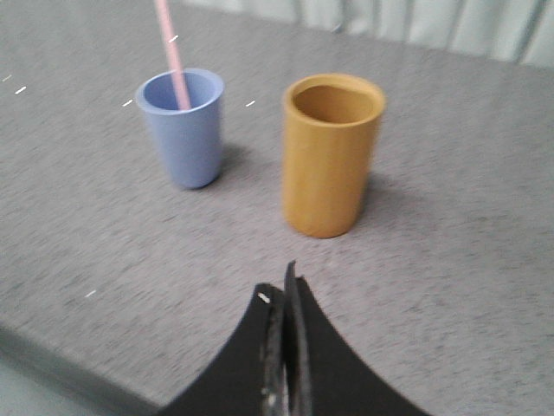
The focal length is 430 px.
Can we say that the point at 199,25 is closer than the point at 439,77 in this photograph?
No

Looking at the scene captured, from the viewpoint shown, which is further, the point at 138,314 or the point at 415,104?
the point at 415,104

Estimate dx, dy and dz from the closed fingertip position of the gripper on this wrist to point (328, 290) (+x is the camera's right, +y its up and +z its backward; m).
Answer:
(0.044, -0.049, -0.256)

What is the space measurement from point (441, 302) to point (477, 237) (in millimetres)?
91

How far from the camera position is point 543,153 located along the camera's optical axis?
1.659 ft

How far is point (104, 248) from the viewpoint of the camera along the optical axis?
0.412 meters

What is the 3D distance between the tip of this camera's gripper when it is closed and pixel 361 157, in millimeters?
259

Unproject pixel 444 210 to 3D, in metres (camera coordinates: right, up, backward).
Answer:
(0.175, -0.013, -0.441)

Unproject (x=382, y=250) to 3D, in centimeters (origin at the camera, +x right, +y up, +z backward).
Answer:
(10.2, -5.0, -40.4)

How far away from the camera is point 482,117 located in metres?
0.560

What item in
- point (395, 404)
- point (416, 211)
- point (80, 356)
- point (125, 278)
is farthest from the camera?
point (416, 211)

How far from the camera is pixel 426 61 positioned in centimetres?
66.9

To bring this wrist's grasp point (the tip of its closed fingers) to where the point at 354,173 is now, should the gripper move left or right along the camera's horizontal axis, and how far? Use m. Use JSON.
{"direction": "right", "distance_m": 0.066}

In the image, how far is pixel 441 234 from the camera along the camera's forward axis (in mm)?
418

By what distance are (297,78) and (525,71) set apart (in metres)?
0.340

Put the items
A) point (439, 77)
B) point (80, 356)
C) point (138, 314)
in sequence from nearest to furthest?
point (80, 356)
point (138, 314)
point (439, 77)

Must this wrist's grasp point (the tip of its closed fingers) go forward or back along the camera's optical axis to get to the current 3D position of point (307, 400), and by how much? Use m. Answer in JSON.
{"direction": "back", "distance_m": 0.051}

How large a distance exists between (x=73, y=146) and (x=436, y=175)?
43.4cm

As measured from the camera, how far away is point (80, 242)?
0.417 m

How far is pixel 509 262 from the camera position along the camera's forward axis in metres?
0.393

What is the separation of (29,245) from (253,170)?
9.35 inches

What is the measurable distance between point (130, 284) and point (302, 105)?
0.222 metres

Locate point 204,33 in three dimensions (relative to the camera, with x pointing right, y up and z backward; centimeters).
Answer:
(-12.3, 28.9, -75.5)

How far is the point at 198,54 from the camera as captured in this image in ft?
2.299

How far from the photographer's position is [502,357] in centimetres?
32.8

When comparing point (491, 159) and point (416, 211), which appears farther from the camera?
point (491, 159)

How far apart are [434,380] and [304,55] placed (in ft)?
1.729
